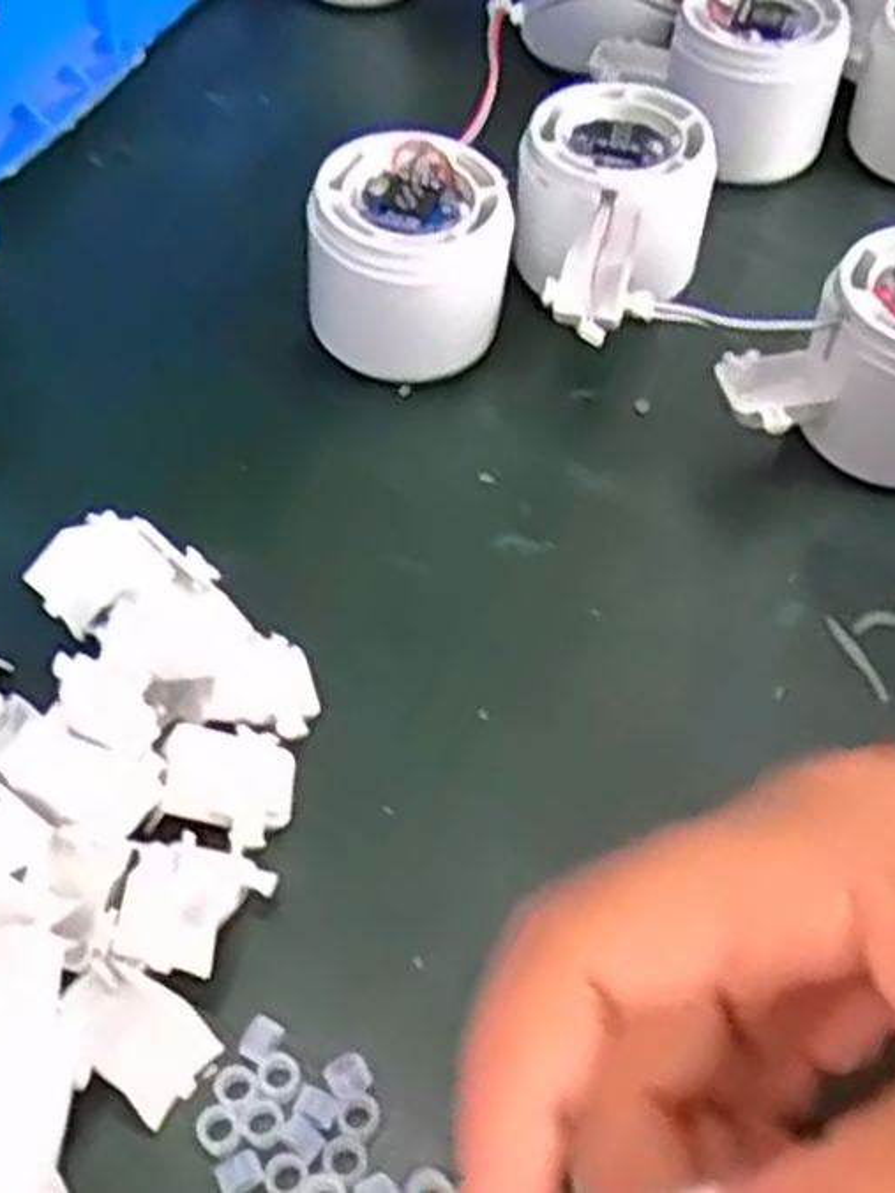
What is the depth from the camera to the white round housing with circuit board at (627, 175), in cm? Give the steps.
Edges: (597, 81), (597, 345)
Real size across the line of sight ≈ 8.2 cm
Apparent size = 345 - 81 = 264 px
Focal length ≈ 1310 px
Distance from the camera = focal length * real size / apparent size = 1310 * 8.2 / 264 = 40.7 cm
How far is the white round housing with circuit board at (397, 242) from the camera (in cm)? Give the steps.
Edges: (409, 129), (409, 385)
Real size across the line of sight ≈ 7.6 cm
Apparent size = 385 - 129 = 256 px
Distance from the camera = focal length * real size / apparent size = 1310 * 7.6 / 256 = 38.9 cm
